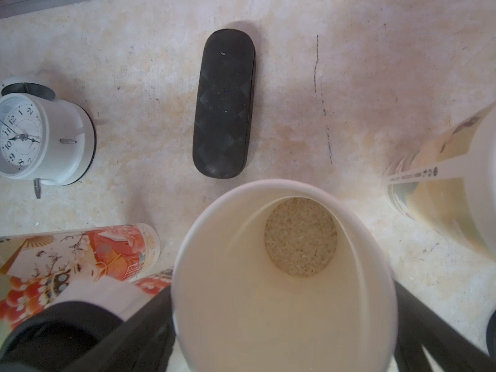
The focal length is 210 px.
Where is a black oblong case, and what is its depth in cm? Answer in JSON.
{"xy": [227, 75], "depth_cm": 23.6}
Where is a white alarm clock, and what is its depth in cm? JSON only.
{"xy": [39, 137], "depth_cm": 26.7}
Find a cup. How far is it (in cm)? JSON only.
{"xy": [485, 183], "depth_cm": 7.2}
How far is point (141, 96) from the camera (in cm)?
29.4
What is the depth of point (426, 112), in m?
0.230
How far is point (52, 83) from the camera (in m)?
0.321
